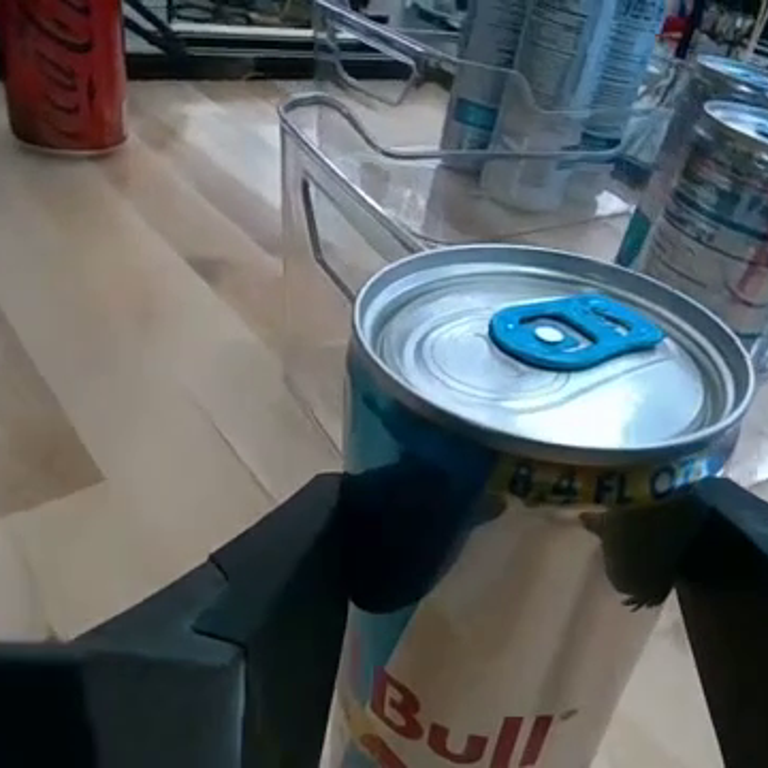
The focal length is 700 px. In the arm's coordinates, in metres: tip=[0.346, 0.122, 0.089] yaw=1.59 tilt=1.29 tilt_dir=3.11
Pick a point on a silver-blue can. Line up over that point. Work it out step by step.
Silver-blue can: pixel (534, 491)
Where the gripper would land: (490, 505)
Gap right in the image ≈ -0.003 m
Gap up in the image ≈ -0.023 m (as if seen from straight overhead; perspective puts the point's pixel above the landing spot)
Image right, in the arm's axes = (cos(yaw), sin(yaw)) = (cos(1.59), sin(1.59)) = (-0.019, 1.000)
Image up, in the arm's axes = (-sin(yaw), cos(yaw)) = (-1.000, -0.019)
Move = gap right · image right + gap up · image up = -0.003 · (-0.019, 1.000) + (-0.023) · (-1.000, -0.019) = (0.023, -0.003) m
New position = tip + move = (0.346, 0.122) + (0.023, -0.003) = (0.369, 0.119) m
Distance to move = √(0.023² + (-0.003)²) = 0.023 m
Lined up already (within 0.02 m)? 0.023 ≥ 0.02, so no
